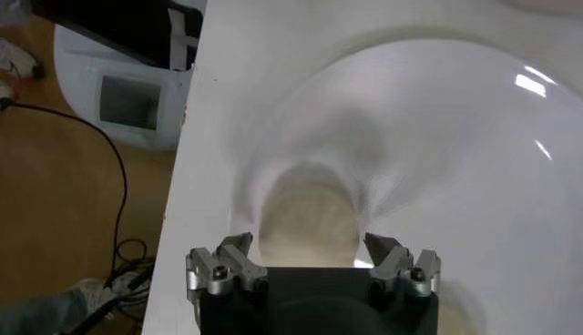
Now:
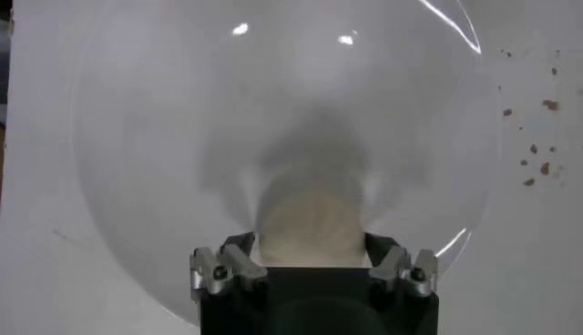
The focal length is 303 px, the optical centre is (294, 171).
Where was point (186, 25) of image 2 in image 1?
[332, 131]
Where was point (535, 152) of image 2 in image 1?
out of view
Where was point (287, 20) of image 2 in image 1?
[424, 132]
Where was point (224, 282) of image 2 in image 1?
on the gripper
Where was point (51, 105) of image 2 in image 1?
[204, 184]
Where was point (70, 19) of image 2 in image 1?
[230, 112]
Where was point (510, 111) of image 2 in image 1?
out of view
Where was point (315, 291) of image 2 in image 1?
on the gripper
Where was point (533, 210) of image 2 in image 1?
out of view
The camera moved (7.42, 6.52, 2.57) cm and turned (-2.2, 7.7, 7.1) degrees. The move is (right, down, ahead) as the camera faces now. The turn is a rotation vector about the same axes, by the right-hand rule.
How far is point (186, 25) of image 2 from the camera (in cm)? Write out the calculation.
Same point in image 1: (332, 131)
Lens distortion: small
Without the rotation = (332, 131) rotated by (2.2, -7.7, -7.1) degrees = (285, 118)
Disparity in x = 285 - 186 = 99 px
Pixels from centre = 285 - 294 = -9 px
Depth = (focal length · move right - pixels from centre · move ahead) / disparity = (303 · 7.42 - (-9) · 2.57) / 99 = (2248.26 - (-23.13)) / 99 = 2271.39 / 99 = 22.9 cm
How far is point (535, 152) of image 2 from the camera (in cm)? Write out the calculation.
Same point in image 1: out of view, so can't triangulate
Depth ≈ 25.7 cm
